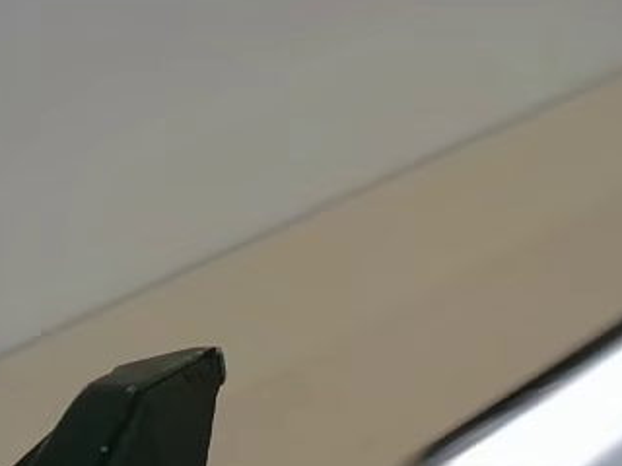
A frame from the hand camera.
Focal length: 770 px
farther target (the point at (545, 465), the point at (98, 387))	The point at (545, 465).
the point at (144, 391) camera depth	0.08 metres.
camera-to-point at (502, 420) distance	0.17 metres.
the point at (560, 449) distance from viewpoint	0.17 metres.
3D distance between the point at (556, 457) and the point at (98, 387)	0.12 metres.
viewer distance to the point at (556, 457)	0.16 metres.
